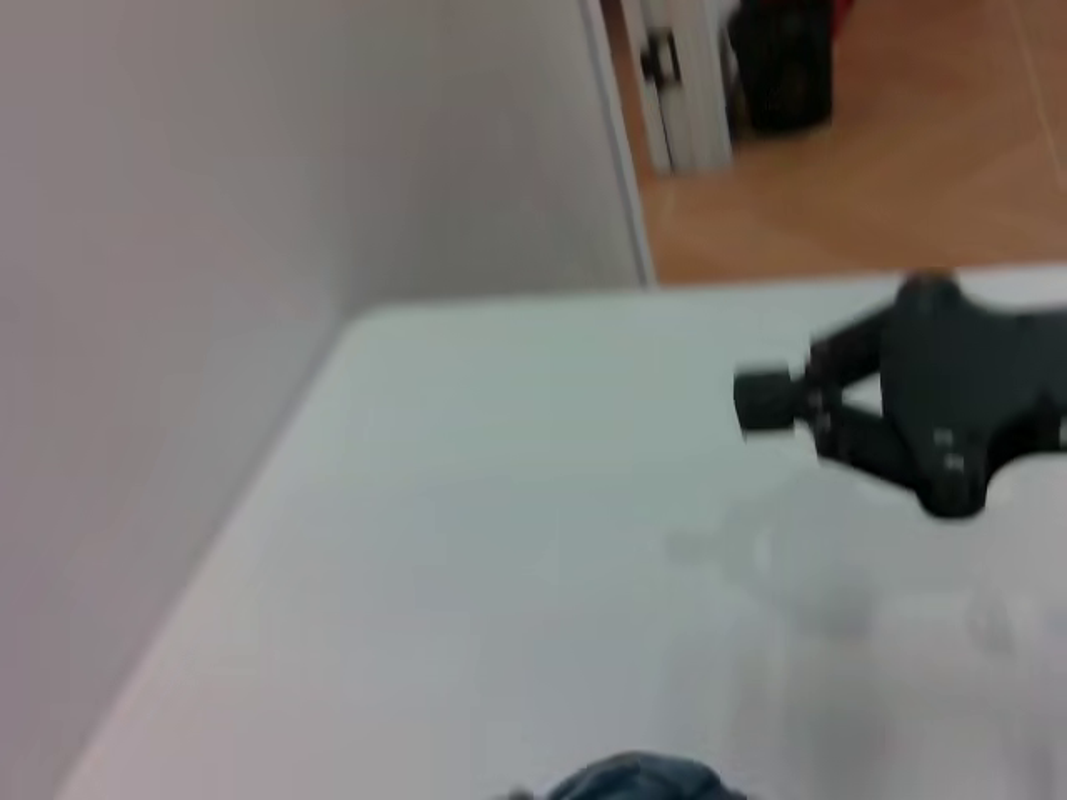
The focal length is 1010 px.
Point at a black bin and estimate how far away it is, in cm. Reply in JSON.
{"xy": [779, 37], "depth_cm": 225.8}
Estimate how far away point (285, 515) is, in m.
0.575
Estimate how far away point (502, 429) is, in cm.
61.6
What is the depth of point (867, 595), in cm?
44.1
